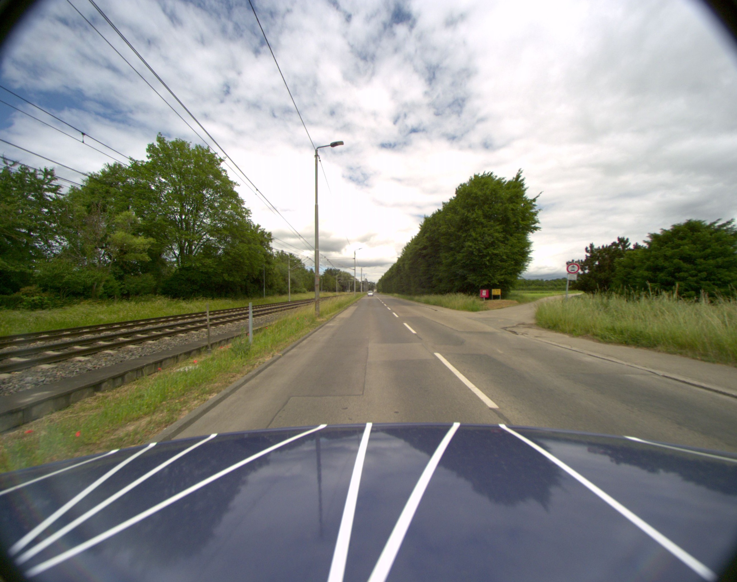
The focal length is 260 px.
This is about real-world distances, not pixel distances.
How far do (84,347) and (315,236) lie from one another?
9.12m

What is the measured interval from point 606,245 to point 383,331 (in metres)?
24.8

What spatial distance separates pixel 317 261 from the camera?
13.1 metres

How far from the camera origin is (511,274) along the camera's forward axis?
2370cm

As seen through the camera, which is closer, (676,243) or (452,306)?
(676,243)

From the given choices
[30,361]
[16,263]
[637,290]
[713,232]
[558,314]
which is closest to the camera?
[30,361]

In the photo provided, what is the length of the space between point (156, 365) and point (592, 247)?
30393 mm

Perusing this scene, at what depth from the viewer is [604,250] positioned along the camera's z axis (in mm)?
21661

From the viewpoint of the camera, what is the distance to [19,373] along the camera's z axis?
529 cm

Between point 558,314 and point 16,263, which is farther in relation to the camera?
point 16,263

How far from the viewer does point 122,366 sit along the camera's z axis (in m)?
6.34

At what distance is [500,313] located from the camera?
17.0m

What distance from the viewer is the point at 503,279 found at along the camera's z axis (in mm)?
22780

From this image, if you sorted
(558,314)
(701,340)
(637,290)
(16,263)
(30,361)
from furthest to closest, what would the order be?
(16,263), (637,290), (558,314), (30,361), (701,340)

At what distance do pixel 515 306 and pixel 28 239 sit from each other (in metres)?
34.5

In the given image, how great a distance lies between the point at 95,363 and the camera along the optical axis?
633 centimetres

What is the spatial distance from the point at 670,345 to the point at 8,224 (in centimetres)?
3015

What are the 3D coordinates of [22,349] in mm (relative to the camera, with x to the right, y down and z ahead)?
(-10363, 1643, 7708)

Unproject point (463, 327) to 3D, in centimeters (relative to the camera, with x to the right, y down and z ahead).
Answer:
(421, 150, 1161)

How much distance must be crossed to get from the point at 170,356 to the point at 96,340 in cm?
426

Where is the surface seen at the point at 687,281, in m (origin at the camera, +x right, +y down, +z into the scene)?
(14.42, -0.56, 11.75)

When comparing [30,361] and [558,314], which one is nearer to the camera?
[30,361]

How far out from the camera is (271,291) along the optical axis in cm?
5303
